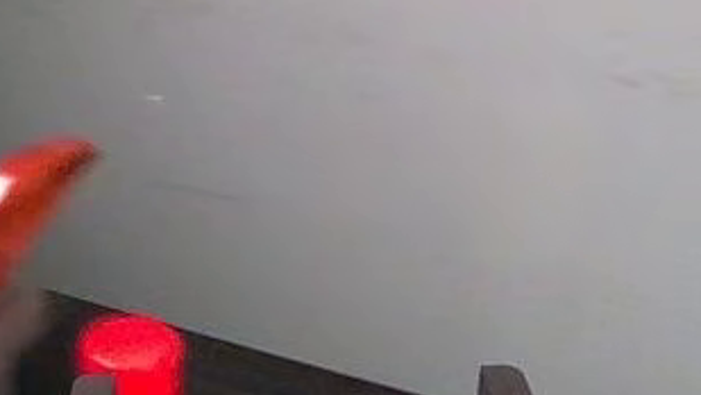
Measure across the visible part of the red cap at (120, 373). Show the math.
Actual span ≈ 2.9 cm
Edge pixels: (80, 373), (180, 373)
Span in the image = 180 - 80 = 100 px
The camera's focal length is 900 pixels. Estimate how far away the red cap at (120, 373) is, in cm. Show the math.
Distance = focal length * actual span / span in the image = 900 * 2.9 / 100 = 26.1 cm
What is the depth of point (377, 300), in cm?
87.2
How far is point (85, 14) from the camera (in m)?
0.896
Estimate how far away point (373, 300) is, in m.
0.874
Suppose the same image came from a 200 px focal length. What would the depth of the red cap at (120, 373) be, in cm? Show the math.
Distance = focal length * actual span / span in the image = 200 * 2.9 / 100 = 5.8 cm
